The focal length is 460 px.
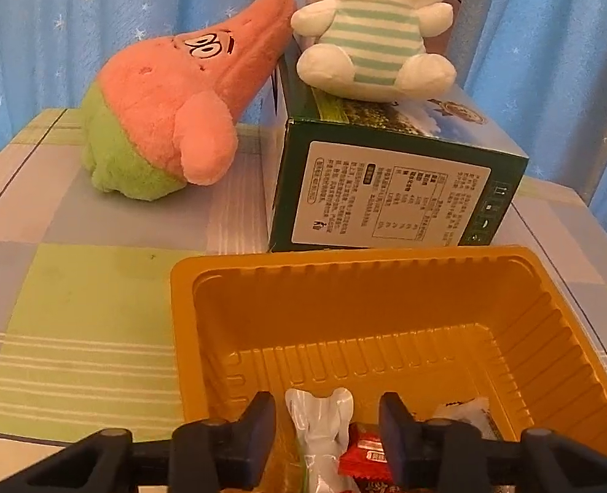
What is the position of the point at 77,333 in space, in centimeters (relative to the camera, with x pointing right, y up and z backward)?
(-16.1, -5.8, -29.3)

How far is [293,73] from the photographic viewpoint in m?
0.38

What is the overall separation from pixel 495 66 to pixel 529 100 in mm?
80

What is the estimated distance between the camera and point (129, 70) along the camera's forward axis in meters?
0.36

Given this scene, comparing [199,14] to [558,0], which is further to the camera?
[199,14]

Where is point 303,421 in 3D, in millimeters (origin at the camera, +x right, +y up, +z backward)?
(-1, -99, -248)

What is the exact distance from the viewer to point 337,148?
330mm

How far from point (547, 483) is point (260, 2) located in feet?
1.47

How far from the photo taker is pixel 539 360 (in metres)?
0.31

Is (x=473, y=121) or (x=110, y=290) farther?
(x=473, y=121)

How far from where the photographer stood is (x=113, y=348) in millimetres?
292

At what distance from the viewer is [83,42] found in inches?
26.53

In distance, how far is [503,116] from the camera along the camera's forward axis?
68.4 centimetres

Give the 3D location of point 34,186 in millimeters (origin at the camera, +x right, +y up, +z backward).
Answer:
(-272, 66, -405)

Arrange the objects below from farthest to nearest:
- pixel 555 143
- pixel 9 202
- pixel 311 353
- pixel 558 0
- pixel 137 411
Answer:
pixel 555 143
pixel 558 0
pixel 9 202
pixel 311 353
pixel 137 411

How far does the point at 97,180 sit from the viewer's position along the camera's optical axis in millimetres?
398

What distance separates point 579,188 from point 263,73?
52.0cm

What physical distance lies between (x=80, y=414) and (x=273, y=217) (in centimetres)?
20.8

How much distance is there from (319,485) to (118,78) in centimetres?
35.5

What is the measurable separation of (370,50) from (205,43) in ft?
0.58

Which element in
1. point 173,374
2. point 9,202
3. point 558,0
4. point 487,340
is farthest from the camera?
point 558,0

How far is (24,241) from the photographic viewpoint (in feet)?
1.14

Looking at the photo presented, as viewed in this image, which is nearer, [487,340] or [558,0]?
[487,340]
